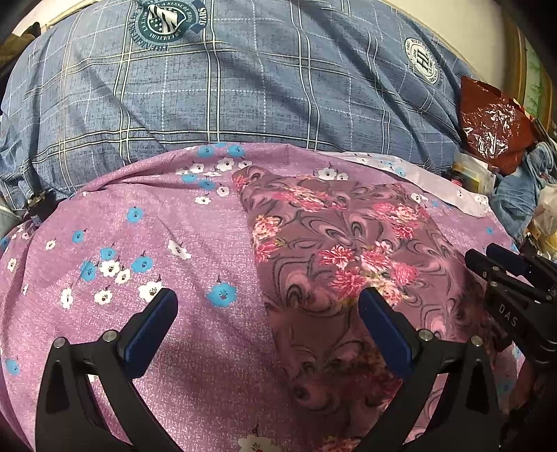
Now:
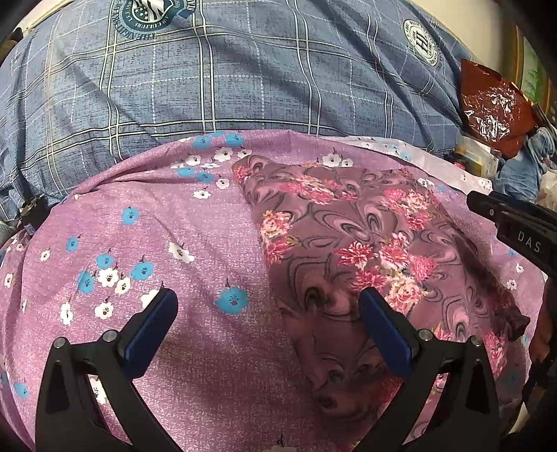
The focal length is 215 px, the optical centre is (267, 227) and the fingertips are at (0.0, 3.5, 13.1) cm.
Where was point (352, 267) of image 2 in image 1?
[333, 266]
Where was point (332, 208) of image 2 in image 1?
[319, 215]
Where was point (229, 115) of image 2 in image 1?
[233, 128]
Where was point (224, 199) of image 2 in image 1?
[223, 205]
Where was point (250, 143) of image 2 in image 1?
[250, 155]
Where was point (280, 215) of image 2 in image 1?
[270, 219]
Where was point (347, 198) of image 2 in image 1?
[336, 208]
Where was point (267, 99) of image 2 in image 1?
[268, 114]
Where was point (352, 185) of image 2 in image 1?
[343, 197]
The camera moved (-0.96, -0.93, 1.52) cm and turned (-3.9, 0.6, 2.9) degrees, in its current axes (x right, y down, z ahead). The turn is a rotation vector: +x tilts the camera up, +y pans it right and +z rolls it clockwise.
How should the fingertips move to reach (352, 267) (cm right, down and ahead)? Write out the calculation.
In image 1: (333, 266)
Lens distortion: too large to triangulate
Estimated depth ≈ 12.7 cm
Right of the camera ≈ 5.4 cm
Down from the camera ≈ 2.5 cm
From the fingertips = (right, down, depth) − fingertips = (5.4, 2.5, 12.7) − (0.0, 3.5, 13.1) = (5.4, -1.0, -0.4) cm
Is that point where the fingertips would close? no
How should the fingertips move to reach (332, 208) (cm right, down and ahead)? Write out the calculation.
In image 1: (319, 215)
Lens distortion: too large to triangulate
Estimated depth ≈ 16.0 cm
Right of the camera ≈ 5.0 cm
Down from the camera ≈ -1.5 cm
From the fingertips = (right, down, depth) − fingertips = (5.0, -1.5, 16.0) − (0.0, 3.5, 13.1) = (5.0, -5.0, 2.9) cm
Is that point where the fingertips would close? no
